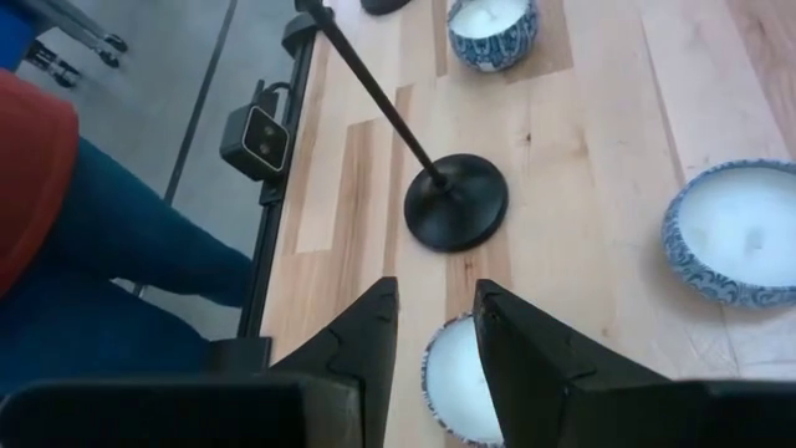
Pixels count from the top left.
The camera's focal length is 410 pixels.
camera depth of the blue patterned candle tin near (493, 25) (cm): 27.3
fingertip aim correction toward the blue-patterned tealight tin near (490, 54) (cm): right 5.3; up 6.8
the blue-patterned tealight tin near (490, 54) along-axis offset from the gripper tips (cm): 20.5
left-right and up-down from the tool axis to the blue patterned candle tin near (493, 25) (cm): right 5.4; up 8.7
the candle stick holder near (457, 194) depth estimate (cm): 25.4
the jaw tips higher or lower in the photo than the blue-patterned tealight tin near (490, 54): lower
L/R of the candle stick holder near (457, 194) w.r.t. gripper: right
